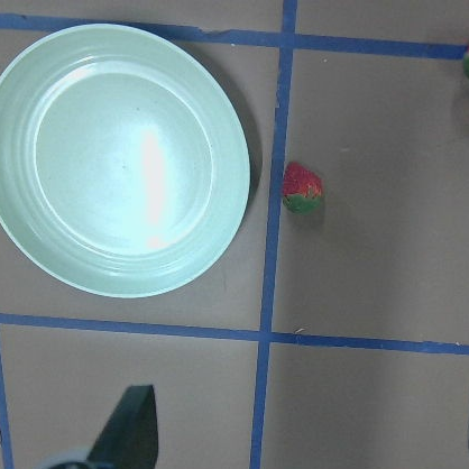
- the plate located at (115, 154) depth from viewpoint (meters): 0.396
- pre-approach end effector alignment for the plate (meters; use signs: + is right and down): [-0.138, -0.073]
